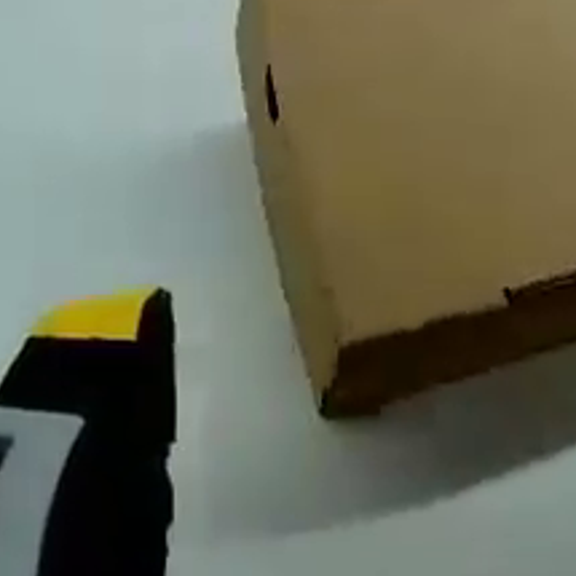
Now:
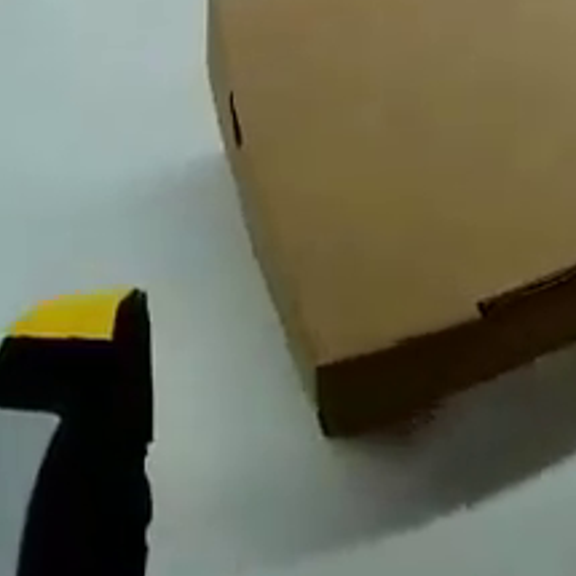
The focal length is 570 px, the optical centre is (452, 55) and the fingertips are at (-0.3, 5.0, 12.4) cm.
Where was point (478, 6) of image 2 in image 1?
[517, 4]
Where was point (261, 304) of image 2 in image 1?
[271, 279]
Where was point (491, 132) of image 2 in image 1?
[523, 129]
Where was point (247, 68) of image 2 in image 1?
[285, 43]
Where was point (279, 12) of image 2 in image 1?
out of view
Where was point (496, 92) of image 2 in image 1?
[531, 90]
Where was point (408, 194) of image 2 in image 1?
[446, 179]
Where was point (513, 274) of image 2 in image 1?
[535, 267]
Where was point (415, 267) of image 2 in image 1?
[439, 255]
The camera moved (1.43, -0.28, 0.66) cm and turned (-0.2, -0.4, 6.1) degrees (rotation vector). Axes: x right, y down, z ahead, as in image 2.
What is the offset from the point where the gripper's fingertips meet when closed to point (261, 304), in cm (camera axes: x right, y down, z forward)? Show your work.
In image 1: (271, 279)
Lens distortion: too large to triangulate
Estimated depth ≈ 20.2 cm
Right of the camera ≈ -7.6 cm
Down from the camera ≈ 9.9 cm
From the fingertips = (right, down, depth) − fingertips = (-7.6, 9.9, 20.2) − (-0.3, 5.0, 12.4) = (-7.3, 4.9, 7.8) cm
Between the fingers? no
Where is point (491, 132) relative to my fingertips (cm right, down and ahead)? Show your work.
In image 1: (523, 129)
Lens distortion: small
Without the rotation = (523, 129) rotated by (0.2, 0.4, -6.1) degrees = (534, 119)
Parallax in x = 534 − 491 = 43 px
Pixels from centre = 534 − 452 = 82 px
Depth = (focal length × move right − pixels from centre × move ahead) / parallax = (570 × 1.43 − 82 × 0.66) / 43 = (815.1 − 54.12) / 43 = 760.98 / 43 = 17.7 cm
Right of the camera = (x − centre x) × depth / focal length = (491 − 452) × 17.7 / 570 = 1.2 cm
Down from the camera = (y − centre y) × depth / focal length = (132 − 55) × 17.7 / 570 = 2.4 cm
From the fingertips = (right, down, depth) − fingertips = (1.2, 2.4, 17.7) − (-0.3, 5.0, 12.4) = (1.5, -2.6, 5.3) cm
Between the fingers? no
